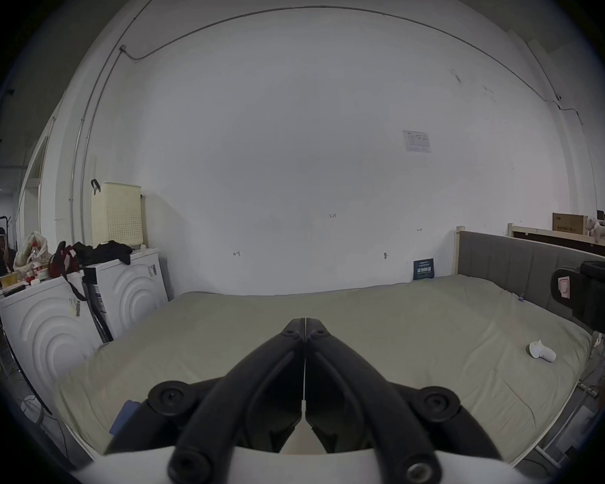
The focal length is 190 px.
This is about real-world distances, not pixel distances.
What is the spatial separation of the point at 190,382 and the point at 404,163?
1564 millimetres

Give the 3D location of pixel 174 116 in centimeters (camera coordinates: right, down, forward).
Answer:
(-104.5, -101.1, 110.7)

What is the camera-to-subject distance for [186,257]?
4.057ft

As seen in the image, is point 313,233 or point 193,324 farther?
point 313,233

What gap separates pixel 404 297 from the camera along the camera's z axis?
2.948 feet

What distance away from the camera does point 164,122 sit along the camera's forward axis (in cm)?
111.4

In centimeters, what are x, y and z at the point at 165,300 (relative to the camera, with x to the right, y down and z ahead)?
(-99.4, 42.6, 112.7)

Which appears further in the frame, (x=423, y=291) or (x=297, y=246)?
(x=297, y=246)

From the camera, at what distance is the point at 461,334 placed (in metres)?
0.491

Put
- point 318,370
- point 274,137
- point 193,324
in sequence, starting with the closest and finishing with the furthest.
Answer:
point 318,370 → point 193,324 → point 274,137

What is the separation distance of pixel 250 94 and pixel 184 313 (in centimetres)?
147.4

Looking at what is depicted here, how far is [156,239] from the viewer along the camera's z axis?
1.235 m

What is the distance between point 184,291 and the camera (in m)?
1.245

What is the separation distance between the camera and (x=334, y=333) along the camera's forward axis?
2.251 ft

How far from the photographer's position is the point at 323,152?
1.119 m

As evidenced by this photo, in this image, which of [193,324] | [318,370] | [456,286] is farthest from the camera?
[456,286]

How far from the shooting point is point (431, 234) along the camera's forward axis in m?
1.147

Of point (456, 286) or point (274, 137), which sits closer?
point (456, 286)

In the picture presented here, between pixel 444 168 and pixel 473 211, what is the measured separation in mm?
431

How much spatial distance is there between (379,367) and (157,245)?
161.2cm

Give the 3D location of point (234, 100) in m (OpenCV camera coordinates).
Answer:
(-0.496, -1.018, 1.084)

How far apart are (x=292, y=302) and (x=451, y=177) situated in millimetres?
1423

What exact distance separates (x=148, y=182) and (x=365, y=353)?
180.1cm
